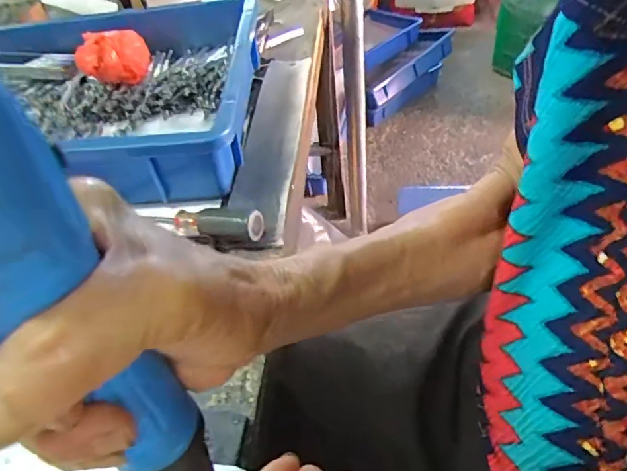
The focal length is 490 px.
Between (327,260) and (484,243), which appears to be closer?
(327,260)

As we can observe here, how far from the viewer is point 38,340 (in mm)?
113

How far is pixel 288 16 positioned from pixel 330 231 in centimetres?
50.1

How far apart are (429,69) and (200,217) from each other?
5.919 ft

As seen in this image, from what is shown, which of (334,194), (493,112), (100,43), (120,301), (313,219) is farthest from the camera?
(493,112)

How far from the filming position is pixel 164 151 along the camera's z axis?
38.0 centimetres

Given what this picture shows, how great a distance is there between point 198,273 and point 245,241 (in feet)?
0.773

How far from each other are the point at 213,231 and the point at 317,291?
0.205 meters

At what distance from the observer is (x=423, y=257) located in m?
0.232

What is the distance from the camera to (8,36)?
0.615 meters

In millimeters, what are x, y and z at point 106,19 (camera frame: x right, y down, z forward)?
(-257, -268, 607)

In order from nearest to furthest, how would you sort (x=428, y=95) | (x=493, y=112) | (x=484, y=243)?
(x=484, y=243), (x=493, y=112), (x=428, y=95)

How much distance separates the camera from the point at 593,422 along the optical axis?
0.203 metres

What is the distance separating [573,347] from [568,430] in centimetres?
4.0

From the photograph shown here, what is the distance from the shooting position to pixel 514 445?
9.62 inches

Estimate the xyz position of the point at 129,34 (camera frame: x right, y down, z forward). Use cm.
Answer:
(-21.5, -23.6, 57.4)

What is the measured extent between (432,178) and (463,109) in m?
0.472

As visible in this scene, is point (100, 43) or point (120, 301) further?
point (100, 43)

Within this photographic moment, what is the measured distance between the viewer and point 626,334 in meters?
0.176

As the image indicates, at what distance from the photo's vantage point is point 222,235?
37.7 cm

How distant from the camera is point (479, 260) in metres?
0.251

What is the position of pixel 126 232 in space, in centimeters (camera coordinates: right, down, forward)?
(-5.6, -0.1, 14.6)

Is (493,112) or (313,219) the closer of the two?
(313,219)
